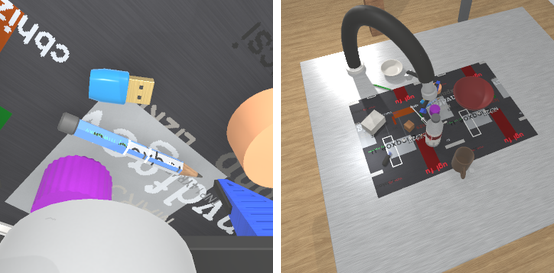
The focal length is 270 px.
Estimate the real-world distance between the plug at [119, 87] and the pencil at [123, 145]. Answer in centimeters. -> Around 3.4 cm
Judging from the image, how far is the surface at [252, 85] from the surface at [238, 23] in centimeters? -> Around 3.2 cm
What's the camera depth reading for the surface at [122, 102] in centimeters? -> Around 12.5 cm
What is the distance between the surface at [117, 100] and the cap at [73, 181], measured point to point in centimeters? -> Around 4.9 cm
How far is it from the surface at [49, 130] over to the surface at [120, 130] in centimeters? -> Around 3.9 cm
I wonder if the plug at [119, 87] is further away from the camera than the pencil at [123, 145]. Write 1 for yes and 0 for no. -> 0
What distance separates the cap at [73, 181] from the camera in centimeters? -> Around 13.8 cm
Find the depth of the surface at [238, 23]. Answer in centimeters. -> Around 11.6 cm
